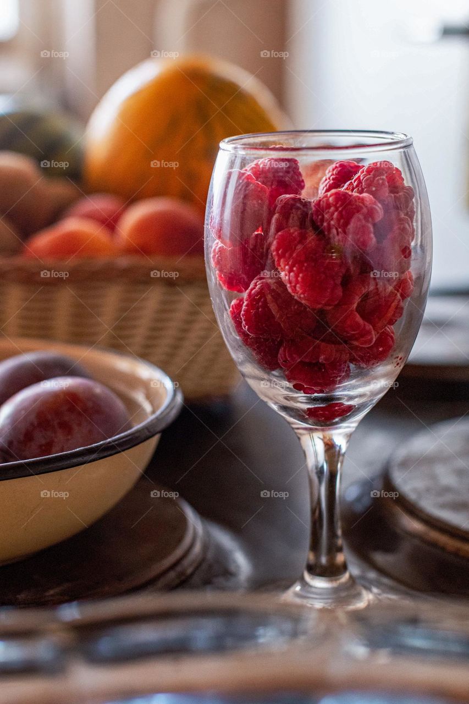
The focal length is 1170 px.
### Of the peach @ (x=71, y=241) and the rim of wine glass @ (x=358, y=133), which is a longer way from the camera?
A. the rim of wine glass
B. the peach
B

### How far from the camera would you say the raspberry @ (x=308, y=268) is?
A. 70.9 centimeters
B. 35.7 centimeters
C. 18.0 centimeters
B

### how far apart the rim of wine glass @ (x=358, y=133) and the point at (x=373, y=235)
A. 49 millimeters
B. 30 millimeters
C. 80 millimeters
A

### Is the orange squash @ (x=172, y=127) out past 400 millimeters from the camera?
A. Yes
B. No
A

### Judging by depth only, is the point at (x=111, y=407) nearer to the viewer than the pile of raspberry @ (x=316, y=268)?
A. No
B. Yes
A

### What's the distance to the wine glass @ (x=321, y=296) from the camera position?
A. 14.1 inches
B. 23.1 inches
A

